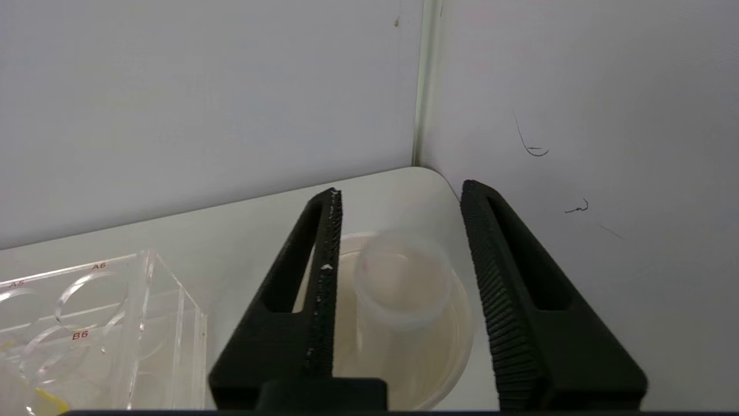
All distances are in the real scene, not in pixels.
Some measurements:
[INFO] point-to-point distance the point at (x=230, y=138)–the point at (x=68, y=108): 0.095 meters
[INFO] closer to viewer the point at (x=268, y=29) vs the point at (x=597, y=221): The point at (x=597, y=221)
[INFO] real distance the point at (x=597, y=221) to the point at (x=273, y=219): 0.223 meters
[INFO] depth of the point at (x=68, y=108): 0.228 meters
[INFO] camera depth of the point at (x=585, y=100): 0.148 meters
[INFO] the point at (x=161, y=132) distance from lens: 0.256 meters
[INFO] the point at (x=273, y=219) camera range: 0.297 meters
